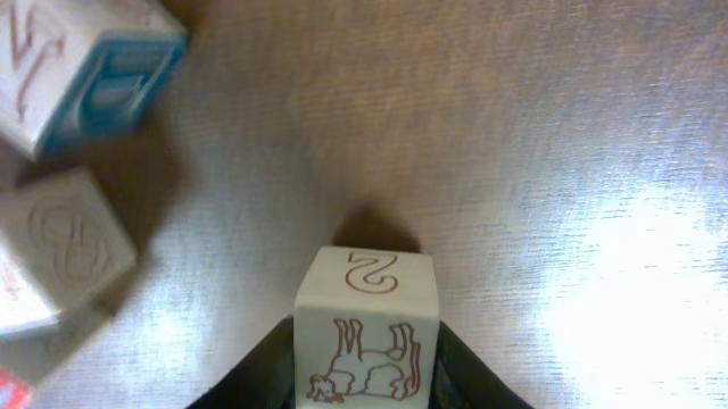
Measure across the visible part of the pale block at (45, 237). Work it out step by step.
Physical span: about 3.2 cm
Endpoints: (27, 188), (73, 308)
Span in pixels = sqrt((73 - 27)^2 + (308 - 188)^2) = 129 px
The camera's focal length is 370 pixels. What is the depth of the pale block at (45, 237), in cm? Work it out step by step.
Depth = focal length * physical span / span in pixels = 370 * 3.2 / 129 = 9.2 cm
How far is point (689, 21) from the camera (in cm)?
7.8
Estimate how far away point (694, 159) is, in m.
0.088
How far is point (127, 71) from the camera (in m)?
0.077
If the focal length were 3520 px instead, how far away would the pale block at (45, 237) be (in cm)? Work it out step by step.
Depth = focal length * physical span / span in pixels = 3520 * 3.2 / 129 = 87.3 cm
